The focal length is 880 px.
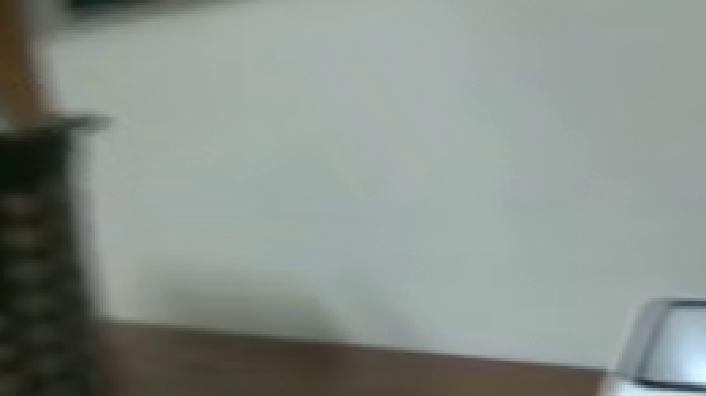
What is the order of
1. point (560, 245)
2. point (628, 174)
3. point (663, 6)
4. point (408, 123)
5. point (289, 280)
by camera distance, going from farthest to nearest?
point (289, 280)
point (408, 123)
point (560, 245)
point (628, 174)
point (663, 6)

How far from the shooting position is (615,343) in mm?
694

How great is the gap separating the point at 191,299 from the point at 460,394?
440 millimetres

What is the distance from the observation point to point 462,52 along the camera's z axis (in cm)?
71.0

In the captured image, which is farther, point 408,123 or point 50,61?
point 50,61

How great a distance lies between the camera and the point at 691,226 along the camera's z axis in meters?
0.624

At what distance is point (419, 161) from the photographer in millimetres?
771

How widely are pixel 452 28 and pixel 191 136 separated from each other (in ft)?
1.166

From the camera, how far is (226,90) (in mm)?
901

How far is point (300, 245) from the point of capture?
89.7 centimetres

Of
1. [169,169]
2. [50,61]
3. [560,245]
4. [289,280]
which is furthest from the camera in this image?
[50,61]

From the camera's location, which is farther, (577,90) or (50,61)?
(50,61)

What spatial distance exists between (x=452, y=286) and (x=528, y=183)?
0.133 meters

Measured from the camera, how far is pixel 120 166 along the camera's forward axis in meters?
1.048

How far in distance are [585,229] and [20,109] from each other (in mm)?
708

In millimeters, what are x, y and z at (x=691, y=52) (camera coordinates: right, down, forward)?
(237, -102, 588)

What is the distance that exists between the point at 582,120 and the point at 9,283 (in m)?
0.405

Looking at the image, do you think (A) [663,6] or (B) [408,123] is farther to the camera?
(B) [408,123]

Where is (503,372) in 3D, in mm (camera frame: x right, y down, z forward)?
(122, 140, 700)

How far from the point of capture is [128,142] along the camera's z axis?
1025mm

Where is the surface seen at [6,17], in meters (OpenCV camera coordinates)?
(-0.391, -0.209, 1.069)

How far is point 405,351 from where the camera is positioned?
31.08 inches

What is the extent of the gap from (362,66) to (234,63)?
0.159 meters
